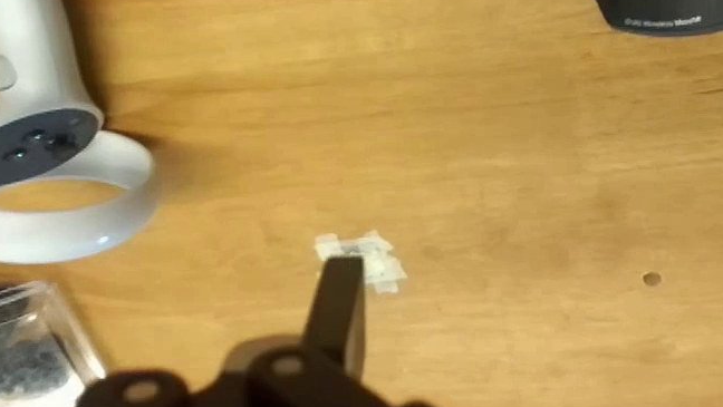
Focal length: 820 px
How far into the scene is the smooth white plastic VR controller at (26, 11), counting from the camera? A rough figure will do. 37 centimetres
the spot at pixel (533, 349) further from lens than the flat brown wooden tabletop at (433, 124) Yep
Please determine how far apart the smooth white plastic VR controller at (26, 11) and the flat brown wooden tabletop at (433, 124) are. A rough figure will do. 19 centimetres
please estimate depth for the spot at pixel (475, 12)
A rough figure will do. 35 centimetres
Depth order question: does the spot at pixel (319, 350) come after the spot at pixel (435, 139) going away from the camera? Nope
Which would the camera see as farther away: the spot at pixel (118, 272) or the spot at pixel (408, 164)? The spot at pixel (118, 272)
